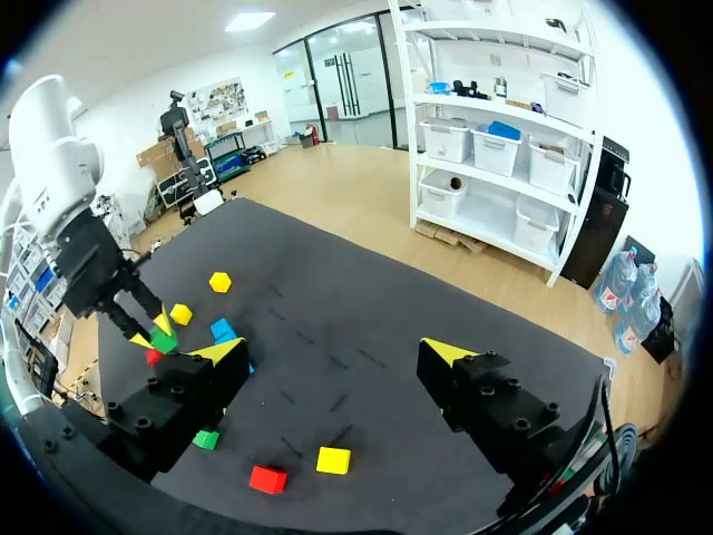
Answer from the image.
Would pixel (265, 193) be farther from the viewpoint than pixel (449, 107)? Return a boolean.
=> true
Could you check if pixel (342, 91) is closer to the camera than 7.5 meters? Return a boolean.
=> true
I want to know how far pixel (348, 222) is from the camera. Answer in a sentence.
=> Relative to the camera, pixel (348, 222) sits at a depth of 1.94 meters.
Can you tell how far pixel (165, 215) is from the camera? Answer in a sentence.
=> The depth at pixel (165, 215) is 3.07 meters.
